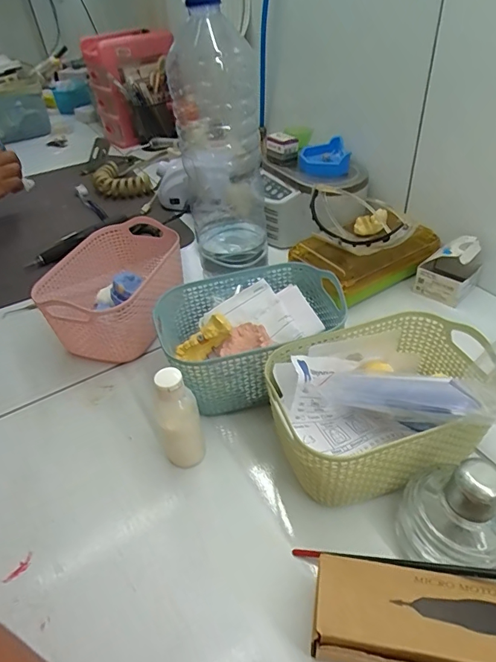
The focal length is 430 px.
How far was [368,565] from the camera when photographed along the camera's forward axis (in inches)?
10.48

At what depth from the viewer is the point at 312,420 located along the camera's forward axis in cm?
34.5

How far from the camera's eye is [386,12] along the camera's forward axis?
2.437 feet

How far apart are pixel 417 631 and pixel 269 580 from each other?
0.101 m

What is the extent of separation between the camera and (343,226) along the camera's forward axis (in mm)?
563

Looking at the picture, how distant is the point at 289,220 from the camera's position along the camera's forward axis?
0.598 meters

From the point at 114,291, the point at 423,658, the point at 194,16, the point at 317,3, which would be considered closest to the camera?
the point at 423,658

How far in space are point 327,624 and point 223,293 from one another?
0.300 metres

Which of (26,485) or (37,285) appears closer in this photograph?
(26,485)

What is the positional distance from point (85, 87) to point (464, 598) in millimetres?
1608

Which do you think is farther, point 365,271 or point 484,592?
point 365,271

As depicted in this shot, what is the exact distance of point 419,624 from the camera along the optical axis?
0.788 ft

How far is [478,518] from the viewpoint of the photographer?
0.265 meters

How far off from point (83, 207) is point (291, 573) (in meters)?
0.752

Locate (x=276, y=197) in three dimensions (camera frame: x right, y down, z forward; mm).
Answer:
(38, -180, 579)

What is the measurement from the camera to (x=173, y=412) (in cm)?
33.0

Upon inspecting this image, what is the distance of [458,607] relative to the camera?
0.246 meters

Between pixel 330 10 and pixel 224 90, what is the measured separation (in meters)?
0.440

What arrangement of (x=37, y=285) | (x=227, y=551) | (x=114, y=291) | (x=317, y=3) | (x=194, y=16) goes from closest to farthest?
(x=227, y=551) < (x=194, y=16) < (x=37, y=285) < (x=114, y=291) < (x=317, y=3)

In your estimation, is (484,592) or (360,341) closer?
(484,592)

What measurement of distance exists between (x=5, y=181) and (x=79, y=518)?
22.82 inches

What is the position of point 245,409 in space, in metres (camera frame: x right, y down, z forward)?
(-0.002, 0.075, 0.405)

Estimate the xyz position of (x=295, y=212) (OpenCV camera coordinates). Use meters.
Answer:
(0.067, -0.164, 0.593)
